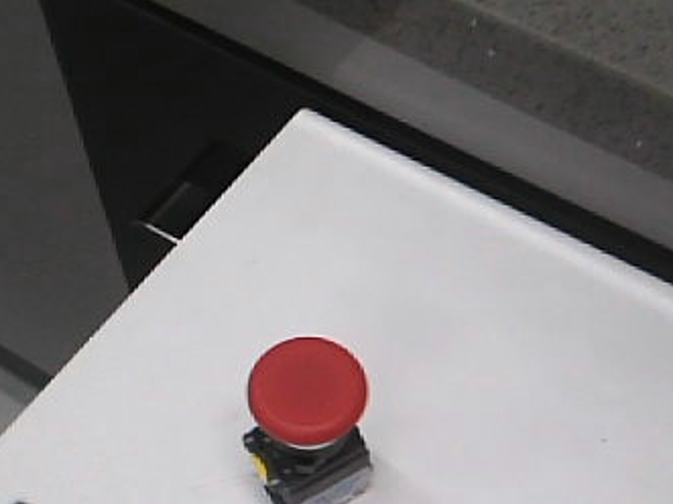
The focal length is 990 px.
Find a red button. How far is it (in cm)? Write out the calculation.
Pixel: (306, 385)
Edges: (249, 392), (366, 392)
Size in pixels = 366 - 249 = 117 px
Actual size ≈ 3.7 cm
Depth = focal length · actual size / size in pixels = 990 · 3.7 / 117 = 31.3 cm
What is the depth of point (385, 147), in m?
0.468
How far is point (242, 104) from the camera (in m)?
0.519
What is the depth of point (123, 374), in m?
0.395
